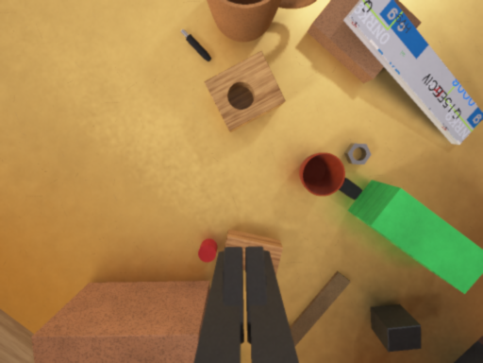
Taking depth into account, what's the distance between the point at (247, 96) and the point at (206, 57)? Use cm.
7
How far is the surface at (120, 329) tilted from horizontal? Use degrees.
90
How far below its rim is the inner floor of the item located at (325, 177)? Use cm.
5
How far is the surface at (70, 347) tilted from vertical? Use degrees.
90
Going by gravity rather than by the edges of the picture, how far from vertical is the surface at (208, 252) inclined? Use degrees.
90
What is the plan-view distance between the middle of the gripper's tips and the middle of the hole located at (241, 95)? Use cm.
9
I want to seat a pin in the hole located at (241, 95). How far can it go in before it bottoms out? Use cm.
3
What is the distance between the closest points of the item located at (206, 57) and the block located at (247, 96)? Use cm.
3
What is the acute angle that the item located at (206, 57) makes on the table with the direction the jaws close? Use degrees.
47
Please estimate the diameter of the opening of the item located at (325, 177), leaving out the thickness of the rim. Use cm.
5
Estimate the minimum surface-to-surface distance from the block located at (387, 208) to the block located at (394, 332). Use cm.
6
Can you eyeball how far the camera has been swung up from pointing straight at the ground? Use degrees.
8
